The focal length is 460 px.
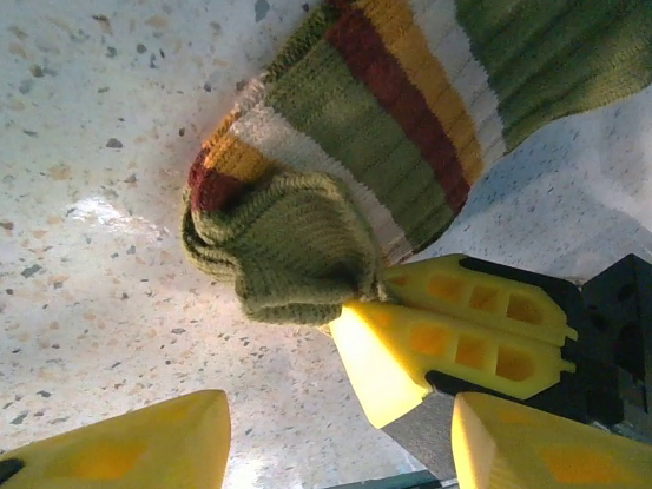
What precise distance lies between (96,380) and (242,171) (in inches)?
3.20

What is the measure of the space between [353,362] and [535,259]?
0.543 feet

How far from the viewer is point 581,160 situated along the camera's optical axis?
0.691ft

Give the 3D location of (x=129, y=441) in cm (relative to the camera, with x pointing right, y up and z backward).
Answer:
(-3.0, -3.0, -7.1)

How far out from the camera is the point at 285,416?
0.218 m

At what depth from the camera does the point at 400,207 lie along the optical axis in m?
0.138

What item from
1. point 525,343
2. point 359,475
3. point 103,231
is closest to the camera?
point 103,231

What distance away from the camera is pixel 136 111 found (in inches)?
3.59

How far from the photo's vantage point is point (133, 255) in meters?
0.113

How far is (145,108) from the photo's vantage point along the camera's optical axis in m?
0.092

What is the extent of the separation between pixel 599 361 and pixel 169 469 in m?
0.116

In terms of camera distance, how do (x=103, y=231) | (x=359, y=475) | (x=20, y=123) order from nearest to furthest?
(x=20, y=123) → (x=103, y=231) → (x=359, y=475)

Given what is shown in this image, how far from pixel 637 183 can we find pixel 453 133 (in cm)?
20.3

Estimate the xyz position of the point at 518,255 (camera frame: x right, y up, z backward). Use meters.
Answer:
(0.102, -0.006, -0.242)

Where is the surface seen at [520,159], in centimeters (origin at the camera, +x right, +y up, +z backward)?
(7.7, 3.4, -18.0)

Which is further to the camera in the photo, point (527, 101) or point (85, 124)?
point (527, 101)

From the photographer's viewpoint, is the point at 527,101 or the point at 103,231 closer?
the point at 103,231

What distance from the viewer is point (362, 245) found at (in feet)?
0.403

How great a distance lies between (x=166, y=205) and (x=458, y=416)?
3.11 inches

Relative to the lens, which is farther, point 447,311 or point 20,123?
point 447,311

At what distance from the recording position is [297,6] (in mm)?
95

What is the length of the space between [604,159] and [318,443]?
0.216 meters

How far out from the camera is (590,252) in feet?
1.006
